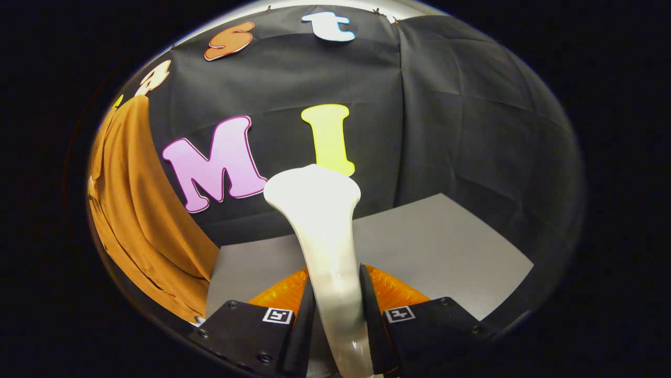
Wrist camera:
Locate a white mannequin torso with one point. I can't answer that: there isn't a white mannequin torso in the photo.
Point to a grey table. column 445, row 236
